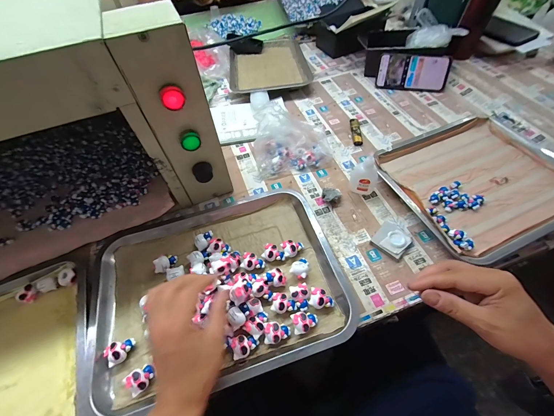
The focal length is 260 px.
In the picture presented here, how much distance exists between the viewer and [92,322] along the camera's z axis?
1.155 feet

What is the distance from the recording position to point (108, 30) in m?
0.264

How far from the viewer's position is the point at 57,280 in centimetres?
38.9

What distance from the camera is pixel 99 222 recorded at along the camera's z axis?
1.494 ft

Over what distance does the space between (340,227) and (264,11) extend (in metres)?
0.888

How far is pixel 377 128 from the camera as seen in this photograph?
1.896 ft

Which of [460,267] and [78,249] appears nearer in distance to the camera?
[460,267]

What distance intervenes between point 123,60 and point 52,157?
380mm

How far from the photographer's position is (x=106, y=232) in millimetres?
448

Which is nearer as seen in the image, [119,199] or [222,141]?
[119,199]

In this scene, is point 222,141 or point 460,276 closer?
point 460,276

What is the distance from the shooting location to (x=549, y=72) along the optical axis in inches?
21.68

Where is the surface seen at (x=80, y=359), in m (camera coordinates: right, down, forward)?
(-0.248, 0.191, 0.327)

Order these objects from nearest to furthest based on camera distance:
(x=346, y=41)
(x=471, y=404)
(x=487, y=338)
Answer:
(x=487, y=338)
(x=471, y=404)
(x=346, y=41)

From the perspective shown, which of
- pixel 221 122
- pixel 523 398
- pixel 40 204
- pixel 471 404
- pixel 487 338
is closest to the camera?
pixel 487 338

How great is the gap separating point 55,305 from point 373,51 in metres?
0.810

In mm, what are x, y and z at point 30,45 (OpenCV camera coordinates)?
(-247, -162, 259)

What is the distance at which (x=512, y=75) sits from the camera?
57.1 centimetres

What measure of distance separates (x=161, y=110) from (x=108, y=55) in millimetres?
76

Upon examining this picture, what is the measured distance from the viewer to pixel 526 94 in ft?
1.747

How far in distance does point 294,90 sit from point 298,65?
0.100 meters

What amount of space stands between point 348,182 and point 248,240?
0.731ft

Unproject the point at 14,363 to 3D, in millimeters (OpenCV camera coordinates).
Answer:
(-351, 208, 347)
